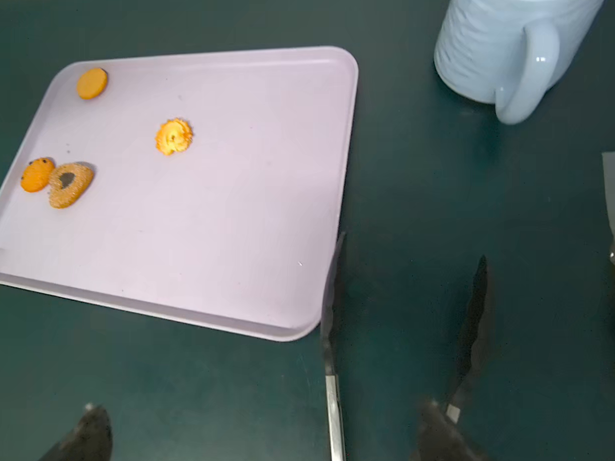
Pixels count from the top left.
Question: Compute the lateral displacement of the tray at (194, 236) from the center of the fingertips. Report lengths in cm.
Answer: Left by 6.3 cm

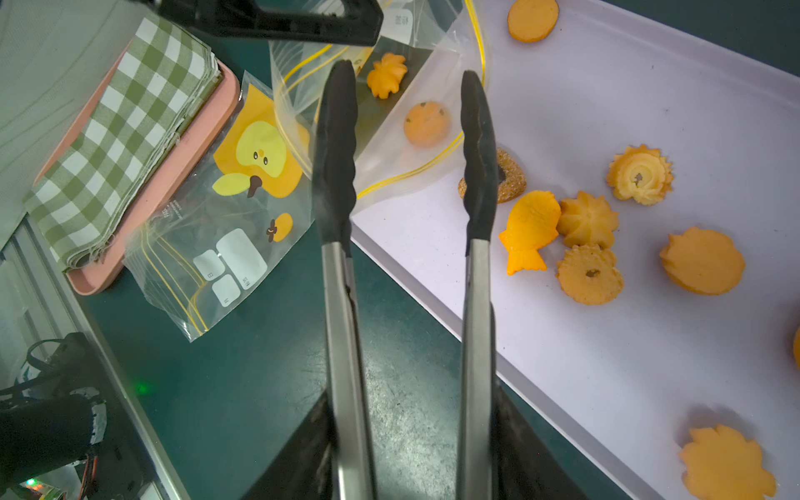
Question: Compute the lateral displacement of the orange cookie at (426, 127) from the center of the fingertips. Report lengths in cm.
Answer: Right by 1.3 cm

